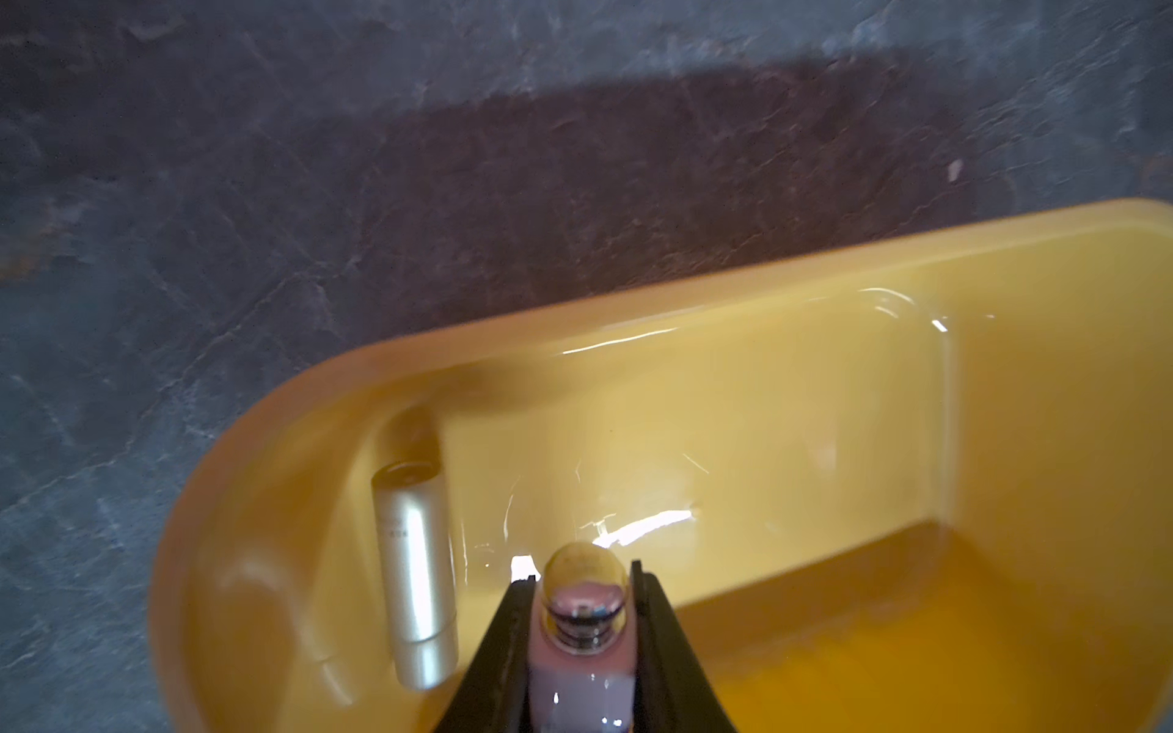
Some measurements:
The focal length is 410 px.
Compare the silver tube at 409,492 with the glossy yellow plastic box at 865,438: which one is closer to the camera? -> The silver tube is closest.
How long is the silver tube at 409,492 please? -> close to 6.8 cm
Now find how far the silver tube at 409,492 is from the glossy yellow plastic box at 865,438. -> Around 16.8 cm, point to point.
